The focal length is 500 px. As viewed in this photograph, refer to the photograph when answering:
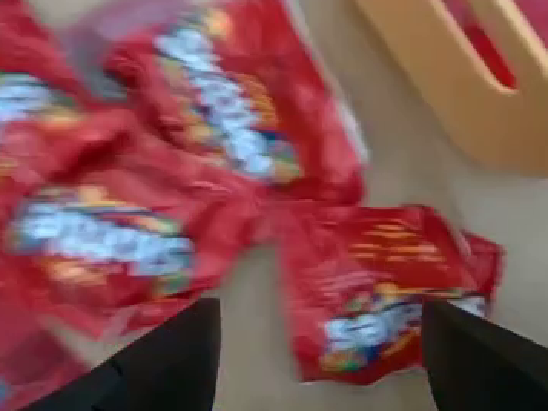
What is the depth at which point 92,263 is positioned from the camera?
6.01 inches

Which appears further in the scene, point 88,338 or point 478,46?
point 88,338

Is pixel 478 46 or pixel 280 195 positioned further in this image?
pixel 280 195

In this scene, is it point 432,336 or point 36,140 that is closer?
point 432,336

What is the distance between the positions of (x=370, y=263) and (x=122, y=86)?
0.333 ft

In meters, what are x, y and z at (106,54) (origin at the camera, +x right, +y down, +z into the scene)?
(-0.056, -0.050, 0.168)

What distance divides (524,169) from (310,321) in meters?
0.083

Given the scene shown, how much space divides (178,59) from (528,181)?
135 mm

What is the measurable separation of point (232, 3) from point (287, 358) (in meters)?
0.124

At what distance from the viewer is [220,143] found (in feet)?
0.535

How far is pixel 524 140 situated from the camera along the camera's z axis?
0.136 meters

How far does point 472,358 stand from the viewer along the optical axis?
83 mm

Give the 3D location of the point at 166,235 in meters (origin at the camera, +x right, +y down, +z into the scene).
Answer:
(-0.033, 0.009, 0.156)

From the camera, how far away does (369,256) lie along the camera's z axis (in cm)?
16.7

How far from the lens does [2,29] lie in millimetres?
162

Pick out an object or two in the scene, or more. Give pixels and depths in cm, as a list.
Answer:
- red packet (389, 302): 16.3 cm

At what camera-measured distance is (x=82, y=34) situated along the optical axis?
173 mm

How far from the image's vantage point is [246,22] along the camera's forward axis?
172mm
